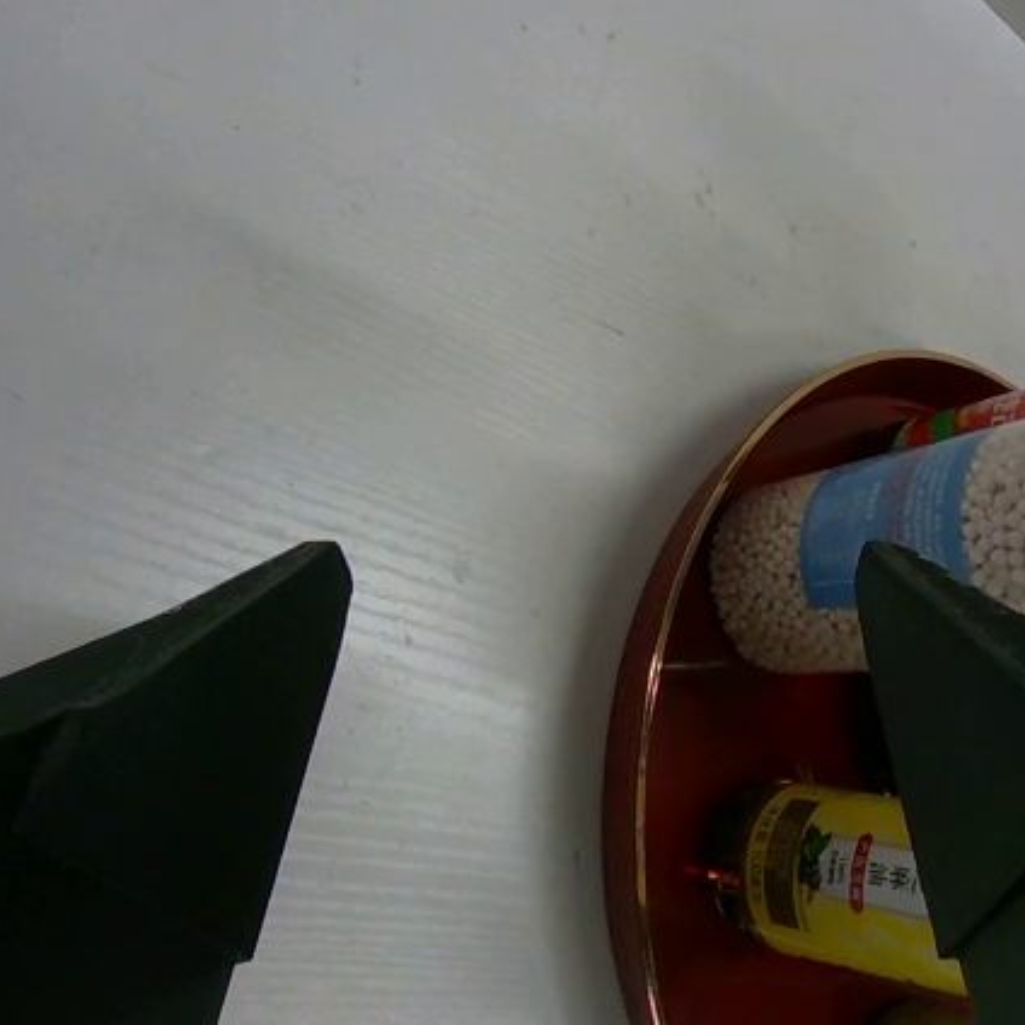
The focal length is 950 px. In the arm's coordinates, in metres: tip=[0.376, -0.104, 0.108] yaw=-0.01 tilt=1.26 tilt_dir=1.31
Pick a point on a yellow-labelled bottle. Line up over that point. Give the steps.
Yellow-labelled bottle: at (837, 890)
Going straight down, the gripper lands at: (361, 621)
Offset right in the picture ≈ 0.102 m
Offset up in the picture ≈ -0.062 m
Picture right, in the arm's axes = (cos(yaw), sin(yaw)) = (cos(-0.01), sin(-0.01)) = (1.000, -0.010)
Picture up, in the arm's axes = (-sin(yaw), cos(yaw)) = (0.010, 1.000)
Move = offset right × picture right + offset up × picture up = 0.102 × (1.000, -0.010) + (-0.062) × (0.010, 1.000) = (0.101, -0.063) m
New position = tip + move = (0.376, -0.104) + (0.101, -0.063) = (0.477, -0.167) m
Length of the move = √(0.101² + (-0.063)²) = 0.119 m
Lined up already (within 0.02 m)? 0.119 ≥ 0.02, so no
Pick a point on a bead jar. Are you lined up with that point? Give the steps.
Bead jar: at (1011, 542)
Going straight down, the gripper lands at: (361, 621)
Offset right in the picture ≈ 0.099 m
Offset up in the picture ≈ 0.013 m
Picture right, in the arm's axes = (cos(yaw), sin(yaw)) = (cos(-0.01), sin(-0.01)) = (1.000, -0.010)
Picture up, in the arm's axes = (-sin(yaw), cos(yaw)) = (0.010, 1.000)
Move = offset right × picture right + offset up × picture up = 0.099 × (1.000, -0.010) + 0.013 × (0.010, 1.000) = (0.099, 0.012) m
New position = tip + move = (0.376, -0.104) + (0.099, 0.012) = (0.475, -0.092) m
Length of the move = √(0.099² + 0.012²) = 0.100 m
Lined up (within 0.02 m)? 0.100 ≥ 0.02, so no
